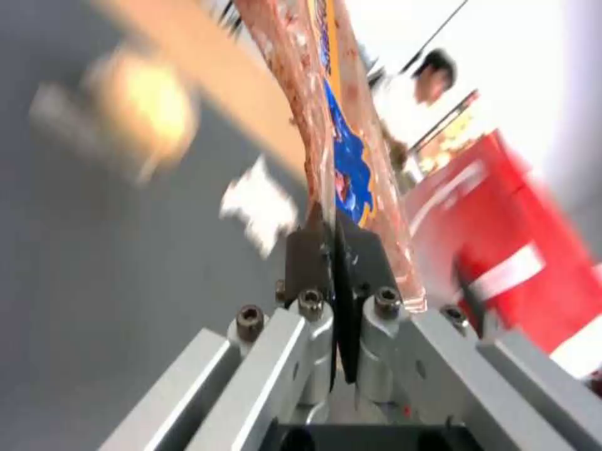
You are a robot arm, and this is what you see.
<question>Estimate how far the spot at pixel (144, 323) lies from the spot at pixel (500, 220) in the physical scene. Use a full sentence.</question>
<answer>The distance of the spot at pixel (500, 220) from the spot at pixel (144, 323) is about 0.371 m.</answer>
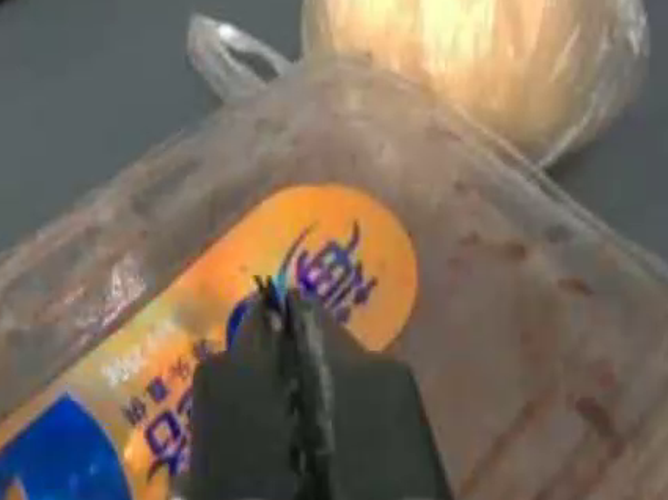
<question>Estimate how far the spot at pixel (124, 489) lies from the labelled lid at (93, 456) in the physical scene. Use a full sentence.</question>
<answer>The distance of the labelled lid at (93, 456) from the spot at pixel (124, 489) is about 0.007 m.</answer>
